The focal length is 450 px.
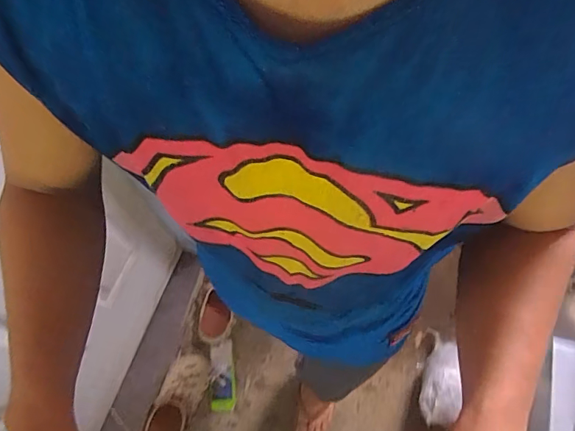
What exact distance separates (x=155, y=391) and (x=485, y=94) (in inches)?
52.47

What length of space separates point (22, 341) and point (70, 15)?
0.268 meters

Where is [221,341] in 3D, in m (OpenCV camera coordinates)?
(-0.207, 0.399, 1.407)

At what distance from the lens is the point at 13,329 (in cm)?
37.1

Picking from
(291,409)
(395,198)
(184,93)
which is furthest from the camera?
(291,409)

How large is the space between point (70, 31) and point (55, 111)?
74 mm

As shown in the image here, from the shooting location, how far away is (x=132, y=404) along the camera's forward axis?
1279mm

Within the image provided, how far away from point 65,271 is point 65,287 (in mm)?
15

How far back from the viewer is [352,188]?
29.6 centimetres

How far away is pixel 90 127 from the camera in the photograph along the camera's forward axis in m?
0.305

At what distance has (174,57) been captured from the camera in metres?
0.240

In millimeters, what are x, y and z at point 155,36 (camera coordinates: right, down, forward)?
(-69, -94, 233)

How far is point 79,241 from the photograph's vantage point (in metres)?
0.421

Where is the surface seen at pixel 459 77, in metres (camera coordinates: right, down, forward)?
(0.086, -0.069, 0.224)

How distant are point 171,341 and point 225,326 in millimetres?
172

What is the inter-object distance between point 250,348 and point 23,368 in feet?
3.542

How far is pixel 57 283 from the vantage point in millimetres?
397

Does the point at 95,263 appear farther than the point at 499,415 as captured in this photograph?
Yes

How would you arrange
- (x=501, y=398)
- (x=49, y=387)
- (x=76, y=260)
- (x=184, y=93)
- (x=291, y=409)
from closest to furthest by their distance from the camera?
(x=184, y=93) → (x=501, y=398) → (x=49, y=387) → (x=76, y=260) → (x=291, y=409)

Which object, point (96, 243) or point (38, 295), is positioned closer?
point (38, 295)

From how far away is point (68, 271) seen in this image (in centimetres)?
40.6

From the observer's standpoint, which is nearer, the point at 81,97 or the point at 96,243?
the point at 81,97

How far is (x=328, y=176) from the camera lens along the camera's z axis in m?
0.295
